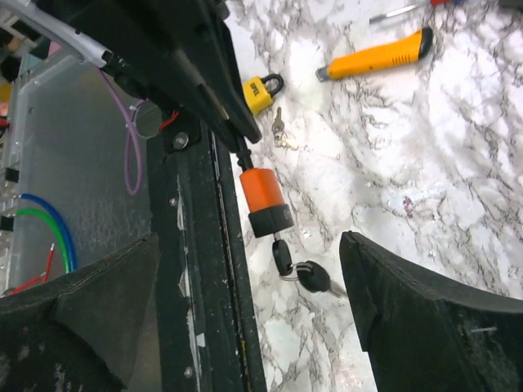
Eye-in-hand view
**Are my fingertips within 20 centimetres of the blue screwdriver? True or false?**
false

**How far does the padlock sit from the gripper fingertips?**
~34.2 centimetres

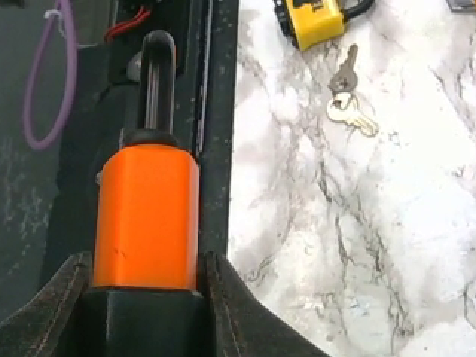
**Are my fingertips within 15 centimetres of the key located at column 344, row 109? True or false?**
false

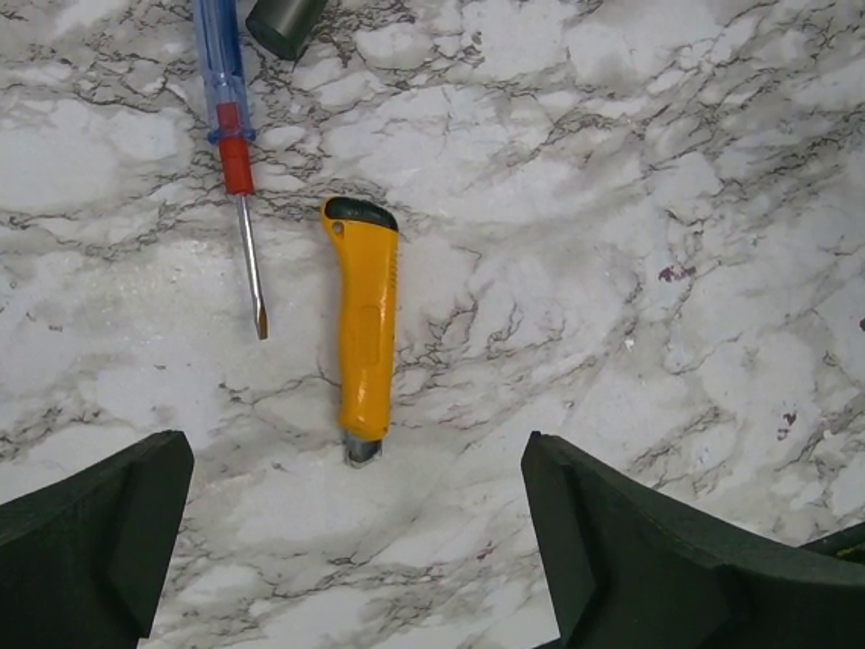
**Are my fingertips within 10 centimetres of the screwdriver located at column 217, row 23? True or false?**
false

